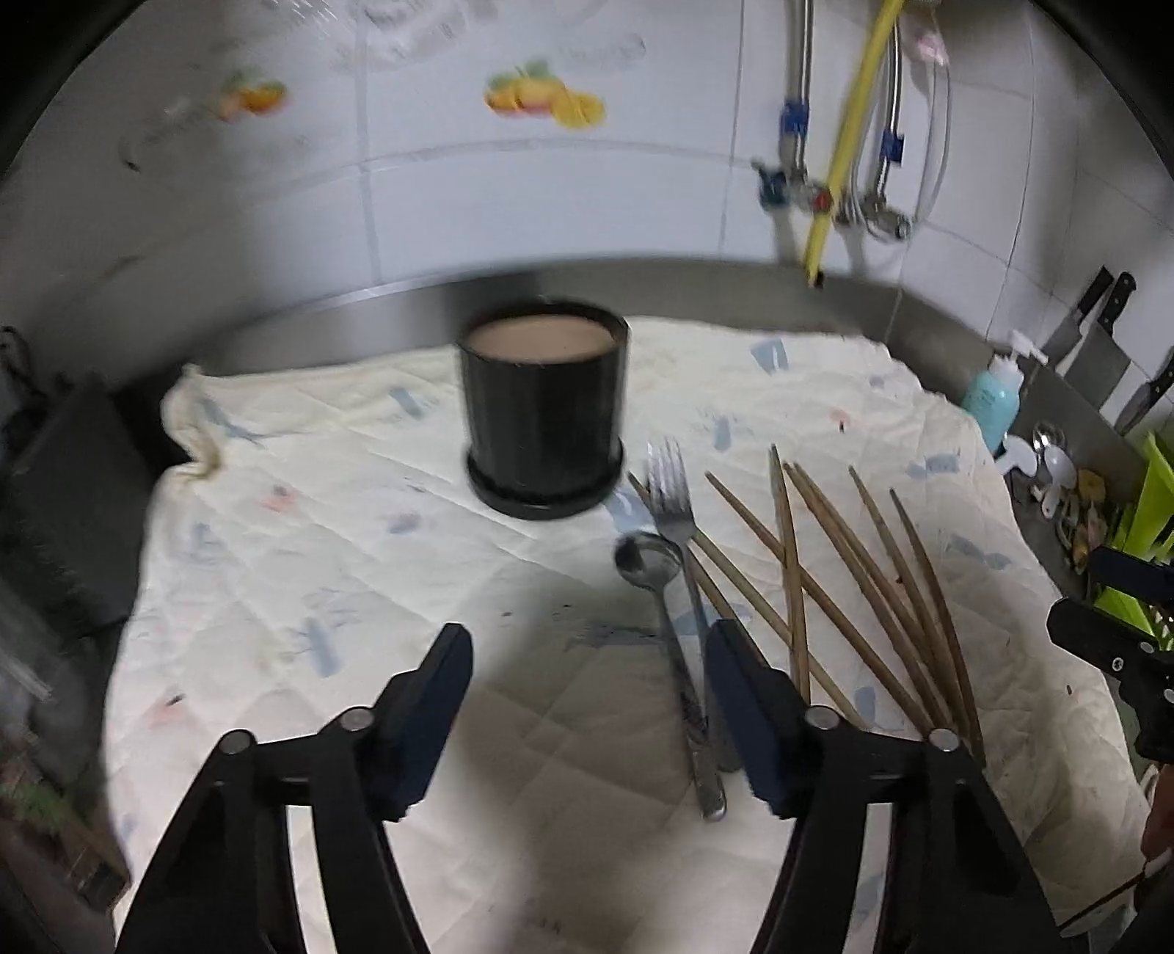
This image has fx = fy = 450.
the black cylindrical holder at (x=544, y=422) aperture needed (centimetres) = 9
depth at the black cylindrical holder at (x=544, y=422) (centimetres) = 25
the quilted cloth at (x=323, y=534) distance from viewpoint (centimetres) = 28
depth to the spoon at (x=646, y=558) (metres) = 0.27
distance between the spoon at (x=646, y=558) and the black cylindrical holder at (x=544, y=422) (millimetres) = 102
